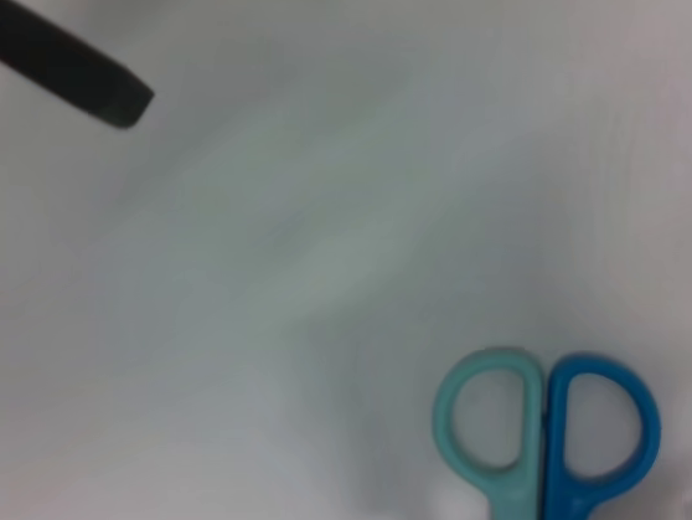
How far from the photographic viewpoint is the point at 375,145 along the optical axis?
0.195m

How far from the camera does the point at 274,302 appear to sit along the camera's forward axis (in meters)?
0.202

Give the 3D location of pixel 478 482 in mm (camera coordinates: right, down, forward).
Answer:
(33, 56, 190)

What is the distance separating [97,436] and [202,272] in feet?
0.184

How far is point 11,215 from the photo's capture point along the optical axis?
216 mm

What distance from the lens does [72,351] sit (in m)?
0.214

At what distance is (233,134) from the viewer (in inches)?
7.99

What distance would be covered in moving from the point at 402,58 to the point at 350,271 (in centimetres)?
5.7

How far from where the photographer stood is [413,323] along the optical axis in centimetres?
19.4

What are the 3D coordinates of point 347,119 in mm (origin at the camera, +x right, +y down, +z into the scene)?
(0, -37, 197)

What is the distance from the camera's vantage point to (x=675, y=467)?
183 mm

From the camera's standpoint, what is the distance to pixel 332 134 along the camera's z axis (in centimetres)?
19.8

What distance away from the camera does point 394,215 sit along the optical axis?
0.639 ft

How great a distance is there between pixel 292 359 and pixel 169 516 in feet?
0.186

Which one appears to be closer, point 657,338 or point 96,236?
point 657,338

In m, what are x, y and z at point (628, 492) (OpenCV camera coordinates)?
(0.068, 0.056, 0.186)

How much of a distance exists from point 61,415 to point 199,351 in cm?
4.6

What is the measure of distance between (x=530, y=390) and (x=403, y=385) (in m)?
0.032

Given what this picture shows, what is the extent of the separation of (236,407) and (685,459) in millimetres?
113
